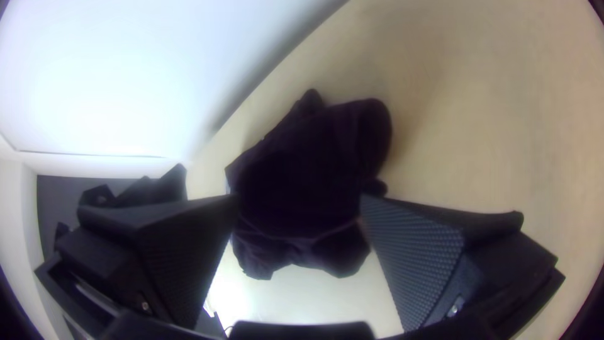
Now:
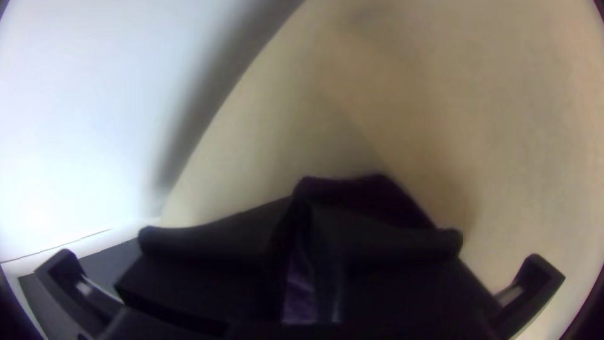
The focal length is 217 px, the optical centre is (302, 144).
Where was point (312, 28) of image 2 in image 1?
[345, 14]
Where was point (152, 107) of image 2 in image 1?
[239, 56]
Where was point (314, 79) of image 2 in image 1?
[341, 36]
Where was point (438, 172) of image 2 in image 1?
[386, 77]
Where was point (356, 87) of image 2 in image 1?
[357, 39]
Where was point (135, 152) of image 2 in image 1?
[212, 87]
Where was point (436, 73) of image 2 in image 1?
[390, 34]
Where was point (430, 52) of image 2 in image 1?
[390, 25]
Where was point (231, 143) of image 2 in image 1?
[294, 66]
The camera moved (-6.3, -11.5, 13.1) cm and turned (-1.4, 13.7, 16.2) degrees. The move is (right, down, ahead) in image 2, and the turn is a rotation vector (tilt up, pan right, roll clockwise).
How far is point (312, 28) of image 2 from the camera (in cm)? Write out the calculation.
Match in image 1: (345, 14)
Lens distortion: too large to triangulate
Depth by eye ≈ 13.0 cm
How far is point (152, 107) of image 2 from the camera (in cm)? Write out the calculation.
Match in image 1: (239, 56)
Lens distortion: too large to triangulate
Depth by eye ≈ 37.1 cm
